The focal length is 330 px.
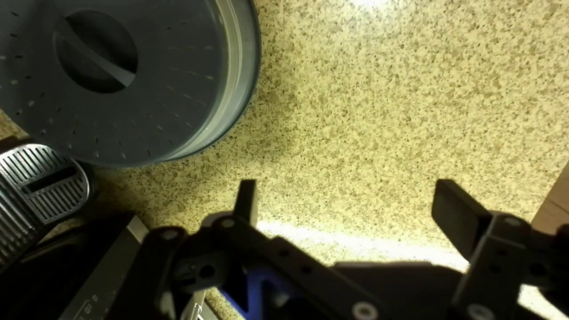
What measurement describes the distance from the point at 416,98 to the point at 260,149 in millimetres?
193

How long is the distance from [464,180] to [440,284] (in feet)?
1.261

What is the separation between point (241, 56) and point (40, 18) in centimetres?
16.2

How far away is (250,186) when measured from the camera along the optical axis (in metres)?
0.144

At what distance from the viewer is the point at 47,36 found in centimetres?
26.3

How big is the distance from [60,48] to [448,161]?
42.6 centimetres

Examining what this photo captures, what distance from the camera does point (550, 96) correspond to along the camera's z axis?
1.259 ft

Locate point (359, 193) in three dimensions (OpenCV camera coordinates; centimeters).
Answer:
(9.5, 4.2, 42.6)

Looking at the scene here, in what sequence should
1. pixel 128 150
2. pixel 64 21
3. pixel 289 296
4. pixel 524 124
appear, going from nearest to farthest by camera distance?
pixel 289 296 → pixel 64 21 → pixel 128 150 → pixel 524 124

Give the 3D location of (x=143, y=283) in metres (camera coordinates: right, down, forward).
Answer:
(-0.038, 0.032, 0.086)

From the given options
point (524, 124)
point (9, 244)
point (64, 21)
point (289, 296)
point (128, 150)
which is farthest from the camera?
point (524, 124)

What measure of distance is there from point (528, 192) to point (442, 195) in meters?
0.378

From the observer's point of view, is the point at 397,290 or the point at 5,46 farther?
the point at 5,46

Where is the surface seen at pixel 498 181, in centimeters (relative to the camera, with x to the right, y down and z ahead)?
(27.7, 2.6, 42.5)

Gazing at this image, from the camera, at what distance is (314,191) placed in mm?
422

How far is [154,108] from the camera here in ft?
0.948

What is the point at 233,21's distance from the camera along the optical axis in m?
0.294

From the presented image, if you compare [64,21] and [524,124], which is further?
[524,124]

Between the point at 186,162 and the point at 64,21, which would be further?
the point at 186,162

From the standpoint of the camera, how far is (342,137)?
1.294 ft

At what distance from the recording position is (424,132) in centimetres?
39.5

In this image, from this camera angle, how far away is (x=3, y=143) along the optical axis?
1.149 ft

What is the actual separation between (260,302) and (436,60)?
352mm
